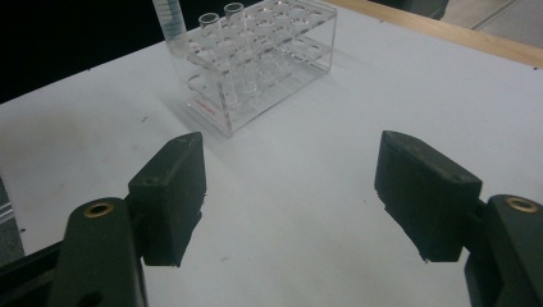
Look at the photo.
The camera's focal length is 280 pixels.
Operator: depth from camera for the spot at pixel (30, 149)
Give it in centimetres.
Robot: About 27.4 cm.
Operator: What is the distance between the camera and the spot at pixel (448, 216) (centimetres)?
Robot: About 7.2 cm.
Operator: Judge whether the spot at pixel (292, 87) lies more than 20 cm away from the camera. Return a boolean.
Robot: True
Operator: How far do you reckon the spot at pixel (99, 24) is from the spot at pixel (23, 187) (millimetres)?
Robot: About 365 mm.
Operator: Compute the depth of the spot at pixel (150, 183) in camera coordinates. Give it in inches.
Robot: About 2.7 in.
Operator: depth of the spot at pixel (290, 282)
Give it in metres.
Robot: About 0.178 m.
